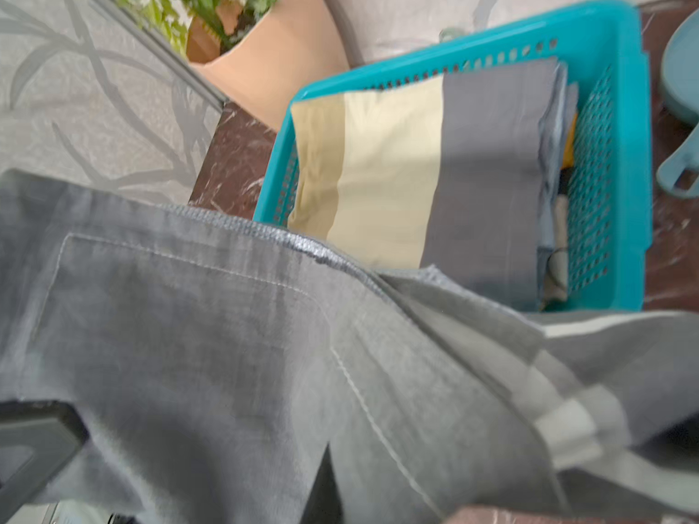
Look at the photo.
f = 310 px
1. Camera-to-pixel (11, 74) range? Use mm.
Depth: 495 millimeters.
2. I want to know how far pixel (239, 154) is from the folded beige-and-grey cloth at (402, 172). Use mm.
My estimate is 420 millimeters.
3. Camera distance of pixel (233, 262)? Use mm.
Somewhere near 145 millimeters.
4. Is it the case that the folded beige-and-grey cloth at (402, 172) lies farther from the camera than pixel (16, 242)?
yes
